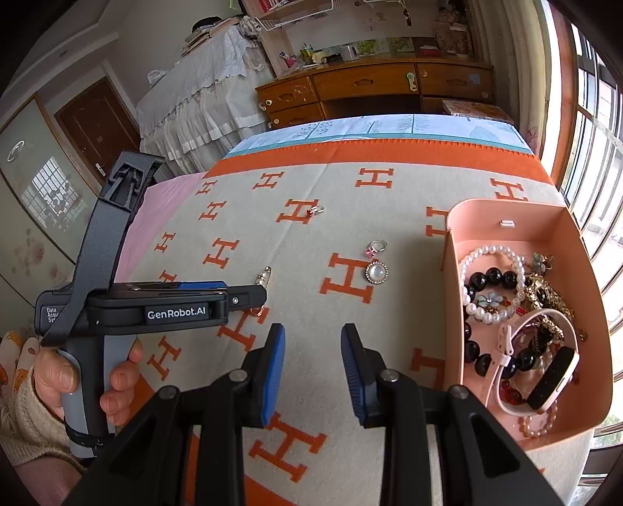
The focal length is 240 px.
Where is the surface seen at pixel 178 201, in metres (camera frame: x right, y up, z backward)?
(-0.520, 0.257, -0.795)

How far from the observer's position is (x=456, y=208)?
0.494ft

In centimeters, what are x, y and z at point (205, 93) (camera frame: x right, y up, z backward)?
(-67.4, 109.4, -108.1)

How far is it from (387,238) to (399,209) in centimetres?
4.2

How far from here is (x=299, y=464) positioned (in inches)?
4.90

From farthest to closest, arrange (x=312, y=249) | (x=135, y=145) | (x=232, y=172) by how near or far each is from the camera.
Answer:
1. (x=135, y=145)
2. (x=232, y=172)
3. (x=312, y=249)

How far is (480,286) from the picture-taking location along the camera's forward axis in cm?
14.6

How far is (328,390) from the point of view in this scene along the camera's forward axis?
0.154 metres

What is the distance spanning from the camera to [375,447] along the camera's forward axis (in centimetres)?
11.9

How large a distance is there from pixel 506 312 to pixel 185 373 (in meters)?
0.281

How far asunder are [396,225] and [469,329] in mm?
124

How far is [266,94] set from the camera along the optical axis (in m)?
1.018

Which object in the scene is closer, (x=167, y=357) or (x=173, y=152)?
(x=167, y=357)

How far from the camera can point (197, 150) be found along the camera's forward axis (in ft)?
4.566

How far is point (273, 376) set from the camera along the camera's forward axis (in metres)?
0.085

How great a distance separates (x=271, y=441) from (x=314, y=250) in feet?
0.584

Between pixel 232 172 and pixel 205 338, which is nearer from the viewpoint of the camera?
pixel 205 338
